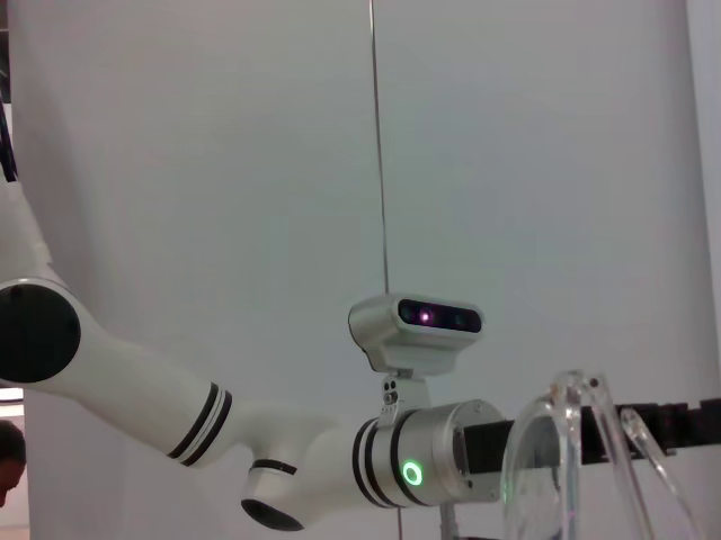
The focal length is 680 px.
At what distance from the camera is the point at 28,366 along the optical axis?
16.01 inches

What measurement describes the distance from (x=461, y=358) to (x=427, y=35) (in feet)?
1.14

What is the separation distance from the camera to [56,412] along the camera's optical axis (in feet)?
2.22

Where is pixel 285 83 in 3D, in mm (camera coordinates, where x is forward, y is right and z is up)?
(713, -86, 196)

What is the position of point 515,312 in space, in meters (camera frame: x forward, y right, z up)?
(0.735, 0.159, -0.044)

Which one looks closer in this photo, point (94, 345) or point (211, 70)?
point (94, 345)

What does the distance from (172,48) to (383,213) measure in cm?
27.3

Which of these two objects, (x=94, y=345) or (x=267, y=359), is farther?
(x=267, y=359)

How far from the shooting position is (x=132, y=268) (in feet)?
2.26

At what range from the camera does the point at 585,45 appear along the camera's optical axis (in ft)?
2.48

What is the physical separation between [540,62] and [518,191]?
14.4 centimetres

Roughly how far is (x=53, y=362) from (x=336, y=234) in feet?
1.15

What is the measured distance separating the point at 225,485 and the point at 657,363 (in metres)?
0.48

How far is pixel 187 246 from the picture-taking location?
0.69 m

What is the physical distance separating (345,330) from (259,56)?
0.30 m

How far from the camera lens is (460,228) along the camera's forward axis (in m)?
0.73

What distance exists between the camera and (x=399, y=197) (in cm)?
72.1

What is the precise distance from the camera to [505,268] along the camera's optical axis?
0.73 meters

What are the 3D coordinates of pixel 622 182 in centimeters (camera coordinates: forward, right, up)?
(75.5, 28.0, 9.8)

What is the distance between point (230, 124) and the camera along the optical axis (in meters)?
0.70

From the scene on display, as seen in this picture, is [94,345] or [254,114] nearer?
[94,345]
